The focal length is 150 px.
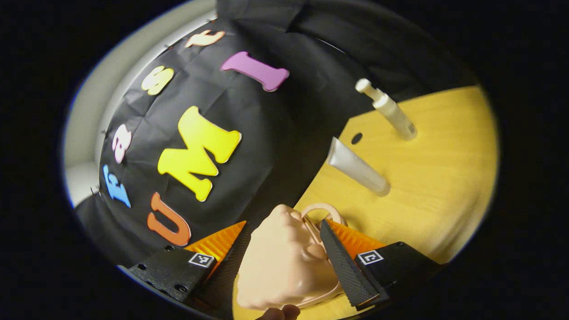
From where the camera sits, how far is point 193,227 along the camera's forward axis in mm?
485

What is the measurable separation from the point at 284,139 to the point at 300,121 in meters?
0.101

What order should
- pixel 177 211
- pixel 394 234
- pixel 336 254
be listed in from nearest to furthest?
1. pixel 336 254
2. pixel 394 234
3. pixel 177 211

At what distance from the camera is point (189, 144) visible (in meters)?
0.480

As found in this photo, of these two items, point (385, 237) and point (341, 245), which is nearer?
point (341, 245)

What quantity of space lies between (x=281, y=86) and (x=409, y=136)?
48.7 centimetres

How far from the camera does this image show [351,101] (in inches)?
21.35

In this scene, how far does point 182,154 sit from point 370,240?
2.055ft

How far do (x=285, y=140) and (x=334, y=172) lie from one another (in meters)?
0.217

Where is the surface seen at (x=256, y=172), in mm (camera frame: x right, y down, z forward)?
(-100, 49, 510)

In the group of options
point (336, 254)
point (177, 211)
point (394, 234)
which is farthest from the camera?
point (177, 211)

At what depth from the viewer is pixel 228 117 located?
19.42 inches

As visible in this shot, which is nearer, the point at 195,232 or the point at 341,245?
the point at 341,245

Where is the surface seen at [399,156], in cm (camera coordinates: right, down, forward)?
(28.2, -1.1, 27.1)

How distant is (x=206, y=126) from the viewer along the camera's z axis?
0.485m

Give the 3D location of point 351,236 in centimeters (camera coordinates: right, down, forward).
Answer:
(5.2, 6.9, 9.0)

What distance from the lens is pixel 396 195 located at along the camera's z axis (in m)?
0.230

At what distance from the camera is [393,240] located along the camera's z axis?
0.170 m

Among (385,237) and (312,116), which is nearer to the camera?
(385,237)

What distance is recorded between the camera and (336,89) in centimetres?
52.9

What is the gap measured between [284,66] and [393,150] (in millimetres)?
548

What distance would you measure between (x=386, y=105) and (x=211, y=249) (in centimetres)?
35.1

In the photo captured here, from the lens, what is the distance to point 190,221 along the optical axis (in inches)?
19.09
